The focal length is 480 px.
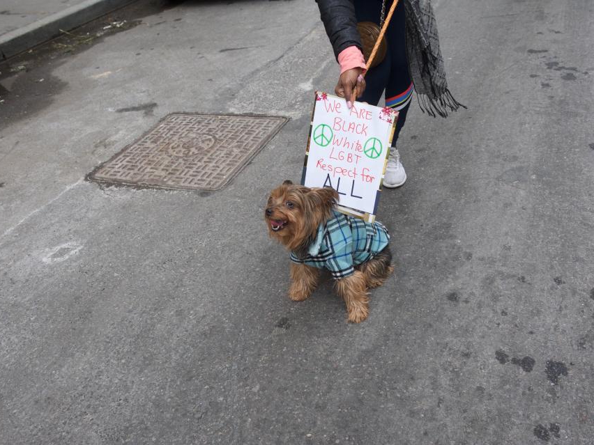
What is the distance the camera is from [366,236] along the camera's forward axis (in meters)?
2.76

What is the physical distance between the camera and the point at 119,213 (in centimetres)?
399

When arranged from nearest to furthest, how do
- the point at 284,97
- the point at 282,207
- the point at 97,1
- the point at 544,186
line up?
the point at 282,207 < the point at 544,186 < the point at 284,97 < the point at 97,1

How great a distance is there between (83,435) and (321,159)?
6.25 feet

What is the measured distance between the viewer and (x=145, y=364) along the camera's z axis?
106 inches

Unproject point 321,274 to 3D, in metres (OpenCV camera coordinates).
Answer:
(0.16, 0.34, 3.16)

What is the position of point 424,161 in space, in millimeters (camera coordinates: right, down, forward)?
(1104, -524, 4147)

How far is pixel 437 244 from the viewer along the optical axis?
10.6 ft

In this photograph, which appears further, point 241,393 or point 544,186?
point 544,186

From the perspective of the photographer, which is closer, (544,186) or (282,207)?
(282,207)

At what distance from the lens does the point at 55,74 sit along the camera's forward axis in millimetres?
7124

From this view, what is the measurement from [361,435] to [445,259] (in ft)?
4.40

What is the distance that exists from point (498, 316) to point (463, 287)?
0.92ft

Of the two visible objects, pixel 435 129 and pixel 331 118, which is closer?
pixel 331 118

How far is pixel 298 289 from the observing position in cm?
292

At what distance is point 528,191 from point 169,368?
2.81 m

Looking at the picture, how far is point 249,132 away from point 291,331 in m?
2.65

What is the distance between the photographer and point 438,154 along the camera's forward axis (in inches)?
166

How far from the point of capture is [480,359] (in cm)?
244

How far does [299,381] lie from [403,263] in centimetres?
109

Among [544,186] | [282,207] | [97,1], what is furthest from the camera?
[97,1]

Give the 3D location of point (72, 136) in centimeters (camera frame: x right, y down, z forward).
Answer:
(-245, -94, 530)

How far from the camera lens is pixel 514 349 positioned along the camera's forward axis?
8.08ft
